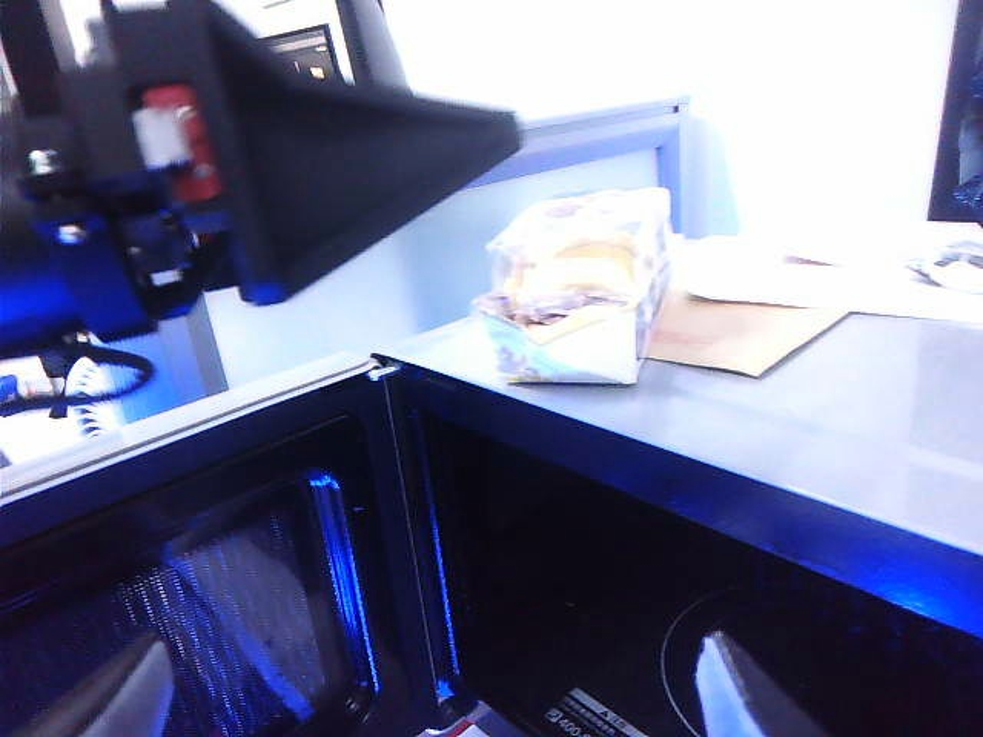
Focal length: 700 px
depth to the microwave at pixel 346,545: 0.355 m
the microwave at pixel 346,545 lateral offset from jaws: Left 0.073 m
